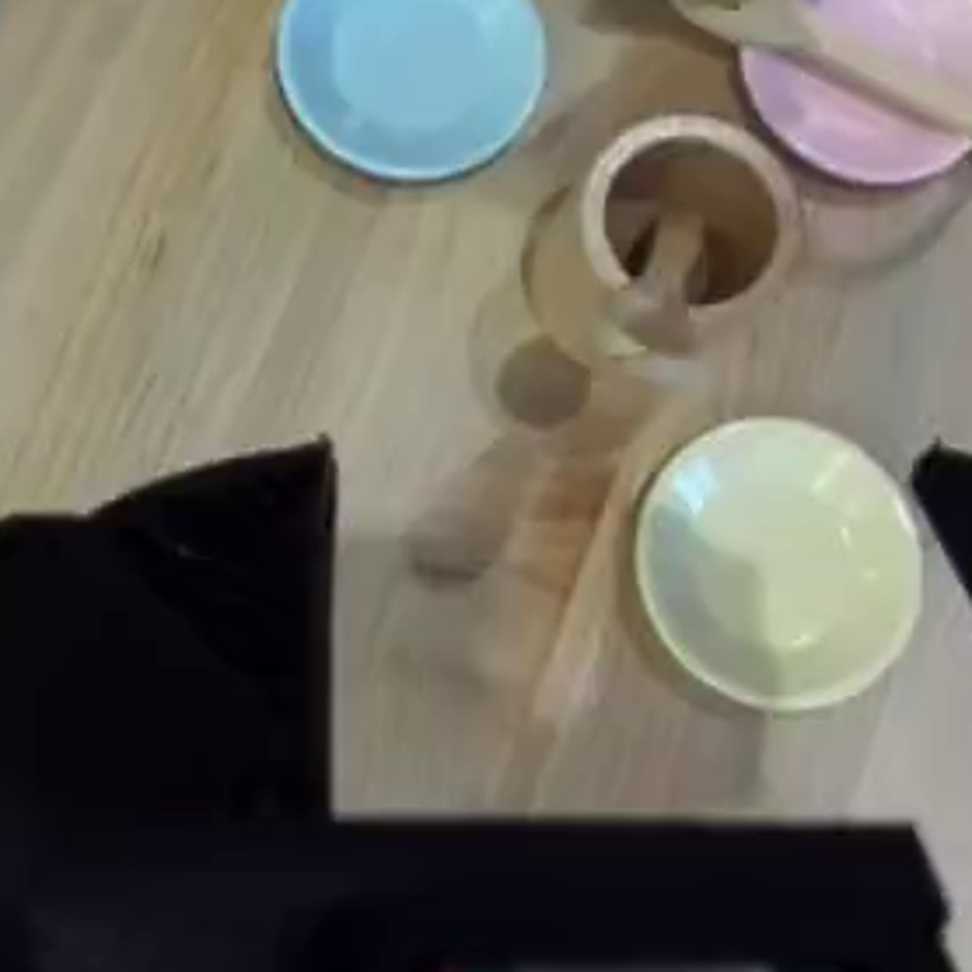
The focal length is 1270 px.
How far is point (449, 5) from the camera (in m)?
0.38
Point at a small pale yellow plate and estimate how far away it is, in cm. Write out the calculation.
Pixel: (777, 536)
Edge pixels: (634, 564), (921, 564)
Apparent size = 921 - 634 = 287 px
True size ~ 8.0 cm
Distance = focal length * true size / apparent size = 1270 * 8.0 / 287 = 35.4 cm
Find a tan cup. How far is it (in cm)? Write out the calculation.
Pixel: (690, 166)
Edge pixels: (562, 349), (765, 146)
Apparent size = sqrt((765 - 562)**2 + (349 - 146)**2) = 287 px
True size ~ 7.3 cm
Distance = focal length * true size / apparent size = 1270 * 7.3 / 287 = 32.3 cm
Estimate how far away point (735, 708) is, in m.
0.35
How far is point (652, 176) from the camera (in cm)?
33.8
